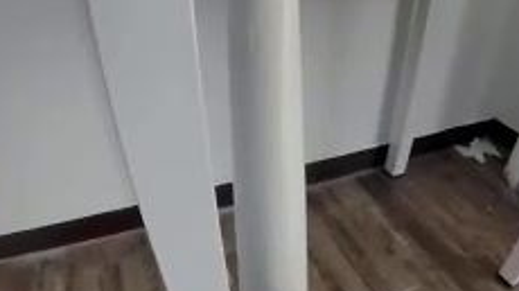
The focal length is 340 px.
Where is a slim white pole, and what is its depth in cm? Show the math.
Position in the image: (256, 213)
Edges: (232, 130), (300, 128)
Size in pixels = √((300 - 232)² + (130 - 128)²) = 68 px
Real size ≈ 1.9 cm
Distance from the camera = focal length × real size / size in pixels = 340 × 1.9 / 68 = 9.5 cm
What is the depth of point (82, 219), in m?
0.795
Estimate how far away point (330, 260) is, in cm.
81.5
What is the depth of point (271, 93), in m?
0.092
